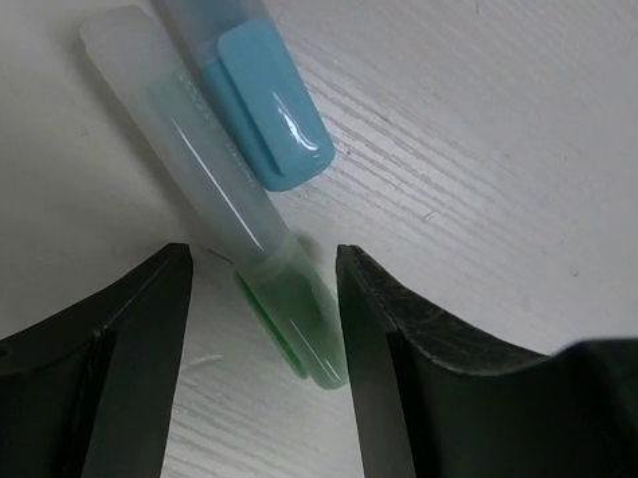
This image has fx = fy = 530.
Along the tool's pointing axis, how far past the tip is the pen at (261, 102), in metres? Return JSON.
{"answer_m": 0.023}
